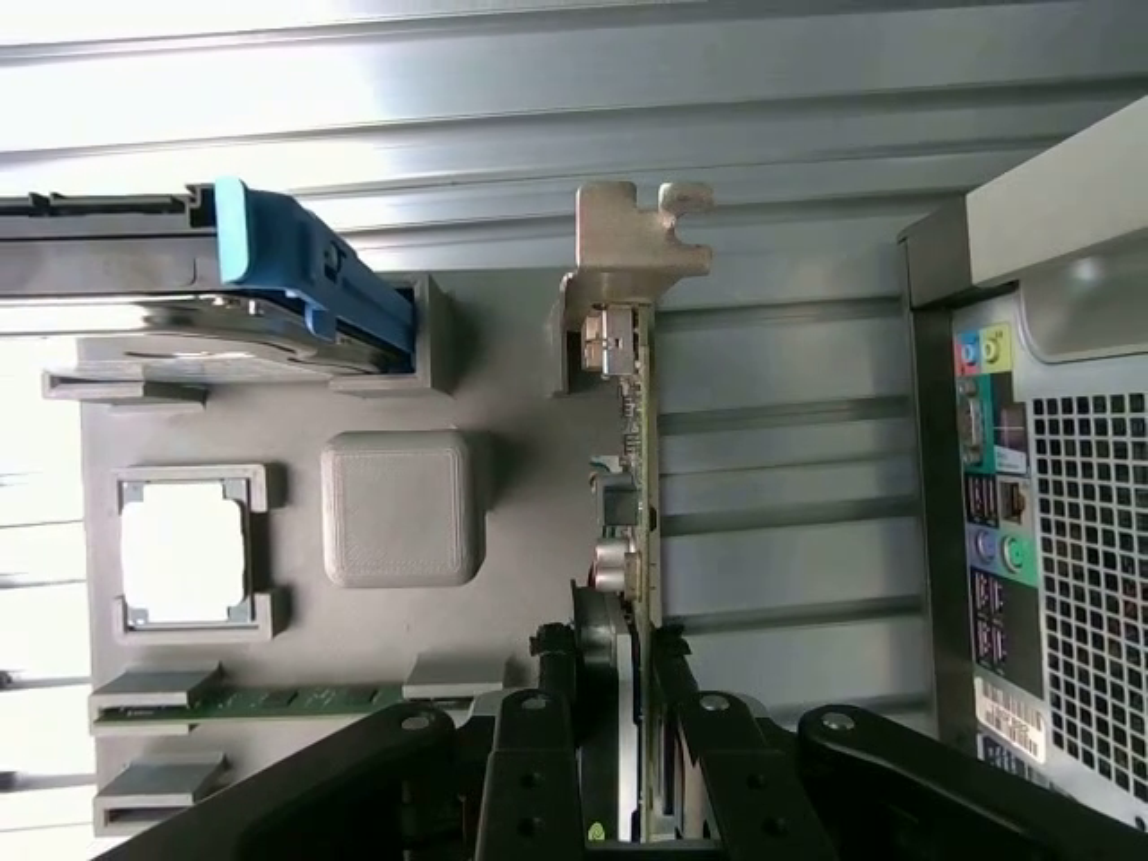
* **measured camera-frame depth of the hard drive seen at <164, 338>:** 13.2 centimeters
